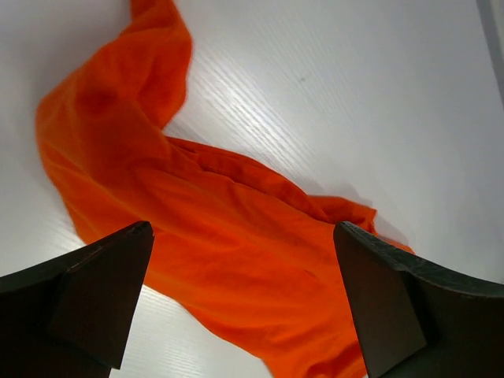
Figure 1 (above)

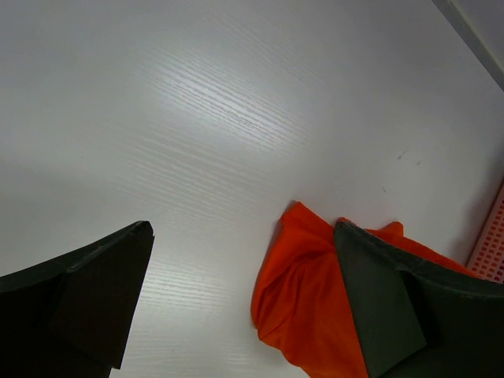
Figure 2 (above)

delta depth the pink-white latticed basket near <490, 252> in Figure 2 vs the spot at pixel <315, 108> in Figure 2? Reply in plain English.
With the spot at pixel <315, 108> in Figure 2 set to zero depth, the pink-white latticed basket near <490, 252> in Figure 2 sits at 21.1 centimetres.
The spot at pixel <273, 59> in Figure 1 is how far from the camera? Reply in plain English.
The estimated depth of the spot at pixel <273, 59> in Figure 1 from the camera is 24.2 centimetres.
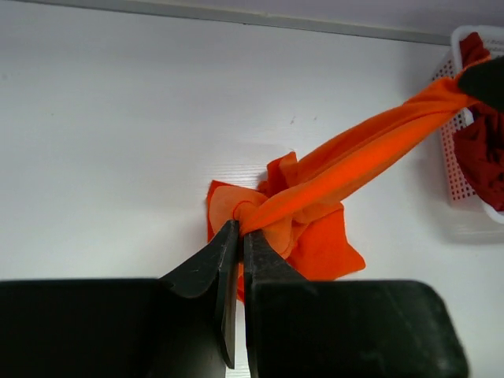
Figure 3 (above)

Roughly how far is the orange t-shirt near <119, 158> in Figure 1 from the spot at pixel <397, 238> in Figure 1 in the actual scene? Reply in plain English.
The spot at pixel <397, 238> in Figure 1 lies at a distance from the orange t-shirt near <119, 158> in Figure 1 of about 35.3 centimetres.
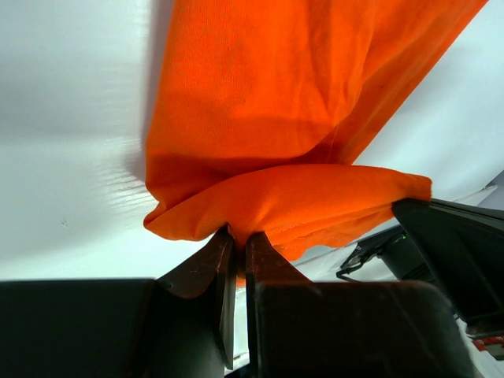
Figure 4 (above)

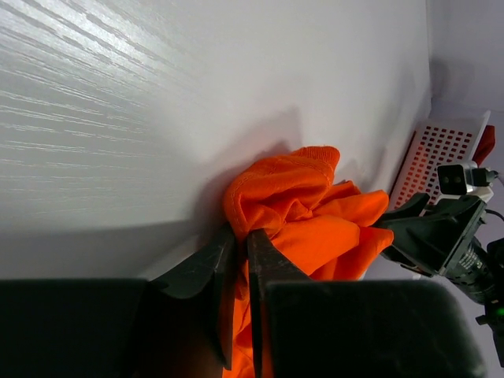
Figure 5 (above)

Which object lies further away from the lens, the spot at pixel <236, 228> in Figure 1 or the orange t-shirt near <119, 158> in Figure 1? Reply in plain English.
As for the spot at pixel <236, 228> in Figure 1 and the orange t-shirt near <119, 158> in Figure 1, the farther away is the spot at pixel <236, 228> in Figure 1.
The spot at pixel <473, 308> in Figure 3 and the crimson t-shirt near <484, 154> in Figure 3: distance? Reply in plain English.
The segment joining the spot at pixel <473, 308> in Figure 3 and the crimson t-shirt near <484, 154> in Figure 3 has a length of 28.0 centimetres.
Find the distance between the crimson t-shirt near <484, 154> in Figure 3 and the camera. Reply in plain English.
The depth of the crimson t-shirt near <484, 154> in Figure 3 is 47.0 centimetres.
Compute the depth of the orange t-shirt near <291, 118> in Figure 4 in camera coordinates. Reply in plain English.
The orange t-shirt near <291, 118> in Figure 4 lies at roughly 16.1 centimetres from the camera.
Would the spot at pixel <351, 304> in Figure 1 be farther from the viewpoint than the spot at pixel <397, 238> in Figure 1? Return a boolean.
false
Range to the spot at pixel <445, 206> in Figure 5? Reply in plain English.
The range from the camera to the spot at pixel <445, 206> in Figure 5 is 37.5 centimetres.
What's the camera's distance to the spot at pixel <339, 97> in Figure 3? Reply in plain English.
The camera depth at the spot at pixel <339, 97> in Figure 3 is 58.1 centimetres.
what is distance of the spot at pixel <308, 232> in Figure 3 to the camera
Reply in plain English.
The spot at pixel <308, 232> in Figure 3 sits 49.2 centimetres from the camera.
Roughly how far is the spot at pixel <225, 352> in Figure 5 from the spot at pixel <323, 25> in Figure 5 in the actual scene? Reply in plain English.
The Euclidean distance from the spot at pixel <225, 352> in Figure 5 to the spot at pixel <323, 25> in Figure 5 measures 15.6 centimetres.
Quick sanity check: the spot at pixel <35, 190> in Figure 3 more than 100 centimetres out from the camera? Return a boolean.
false
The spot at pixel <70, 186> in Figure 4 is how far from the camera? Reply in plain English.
The estimated depth of the spot at pixel <70, 186> in Figure 4 from the camera is 14.2 centimetres.
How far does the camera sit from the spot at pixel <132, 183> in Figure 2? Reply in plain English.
The range from the camera to the spot at pixel <132, 183> in Figure 2 is 27.4 centimetres.
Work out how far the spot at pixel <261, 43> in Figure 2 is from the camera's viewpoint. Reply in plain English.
The range from the camera to the spot at pixel <261, 43> in Figure 2 is 30.0 centimetres.
